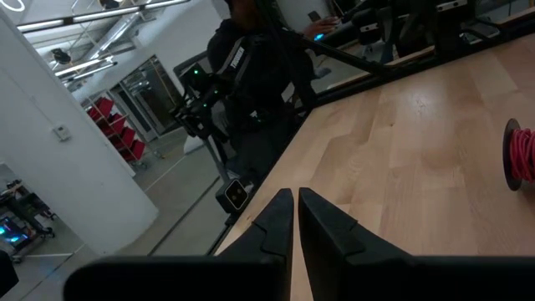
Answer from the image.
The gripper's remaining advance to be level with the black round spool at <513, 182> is 13.5 cm.
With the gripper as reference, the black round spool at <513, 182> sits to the right.
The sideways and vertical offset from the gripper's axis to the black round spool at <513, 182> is 22.2 cm to the right and 6.2 cm down.
